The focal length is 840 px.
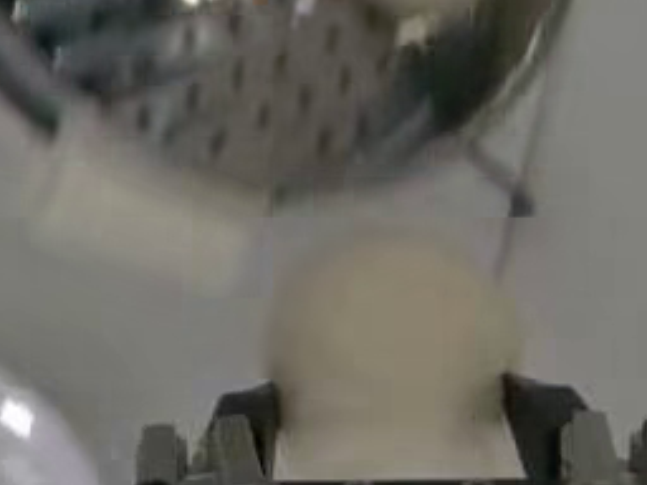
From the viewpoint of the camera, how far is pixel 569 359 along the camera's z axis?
62.3 centimetres

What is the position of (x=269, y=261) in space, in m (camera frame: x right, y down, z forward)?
(-0.035, 0.012, 0.552)

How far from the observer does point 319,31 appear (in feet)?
1.341

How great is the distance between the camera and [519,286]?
608 millimetres

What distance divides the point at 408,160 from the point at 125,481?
28.2cm

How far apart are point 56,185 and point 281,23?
0.145 m

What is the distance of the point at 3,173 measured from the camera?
482mm

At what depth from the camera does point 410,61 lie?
0.429 meters

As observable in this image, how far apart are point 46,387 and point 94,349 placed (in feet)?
0.111

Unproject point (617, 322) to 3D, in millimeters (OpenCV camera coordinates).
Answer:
(229, 61, 638)

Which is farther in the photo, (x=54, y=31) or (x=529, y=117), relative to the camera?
(x=529, y=117)

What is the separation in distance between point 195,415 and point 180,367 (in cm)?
3.2

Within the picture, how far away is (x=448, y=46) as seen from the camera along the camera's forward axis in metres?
0.418

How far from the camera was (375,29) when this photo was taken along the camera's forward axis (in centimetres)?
42.3

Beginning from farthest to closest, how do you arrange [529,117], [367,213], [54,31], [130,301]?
[529,117] → [367,213] → [130,301] → [54,31]

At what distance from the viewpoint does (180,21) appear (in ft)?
1.232

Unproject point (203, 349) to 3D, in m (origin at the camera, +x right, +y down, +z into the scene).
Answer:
(-0.075, 0.067, 0.532)

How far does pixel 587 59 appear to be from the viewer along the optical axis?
2.068 feet

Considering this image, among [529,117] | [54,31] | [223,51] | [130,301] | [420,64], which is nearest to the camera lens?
[54,31]

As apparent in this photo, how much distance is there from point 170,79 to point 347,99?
0.091 m

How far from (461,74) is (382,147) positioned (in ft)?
0.181

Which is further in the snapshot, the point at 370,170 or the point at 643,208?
the point at 643,208
